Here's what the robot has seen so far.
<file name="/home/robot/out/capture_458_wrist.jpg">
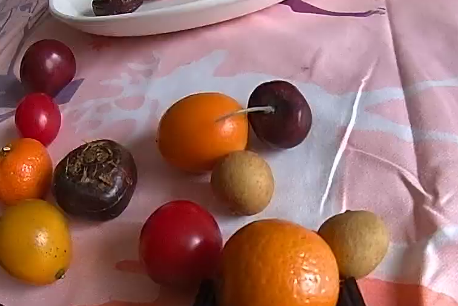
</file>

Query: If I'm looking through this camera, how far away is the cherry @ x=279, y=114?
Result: 15.5 centimeters
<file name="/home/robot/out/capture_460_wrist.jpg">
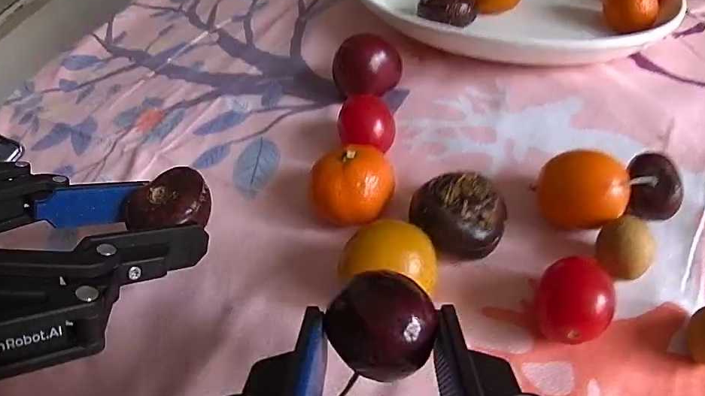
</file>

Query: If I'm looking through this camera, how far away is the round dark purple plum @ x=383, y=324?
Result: 10.8 centimeters
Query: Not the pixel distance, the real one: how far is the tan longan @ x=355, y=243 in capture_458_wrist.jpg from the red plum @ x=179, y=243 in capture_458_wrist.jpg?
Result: 5.7 centimeters
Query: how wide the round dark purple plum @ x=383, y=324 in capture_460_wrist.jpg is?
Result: 2.8 centimeters
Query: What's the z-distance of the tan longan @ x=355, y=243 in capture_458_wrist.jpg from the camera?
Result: 11.7 centimeters
